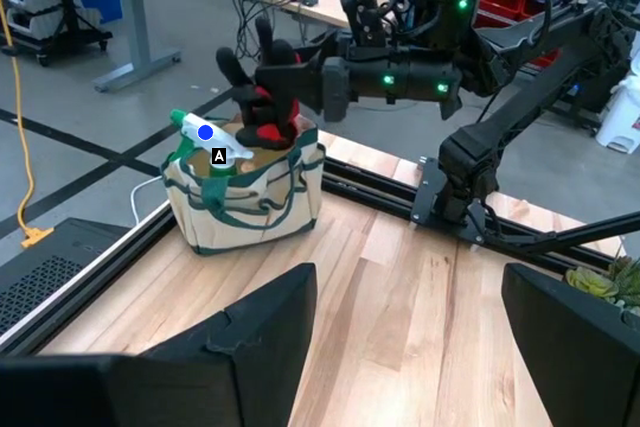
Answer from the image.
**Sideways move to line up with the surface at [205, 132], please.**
left: 0.200 metres

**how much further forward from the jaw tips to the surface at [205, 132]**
0.324 metres

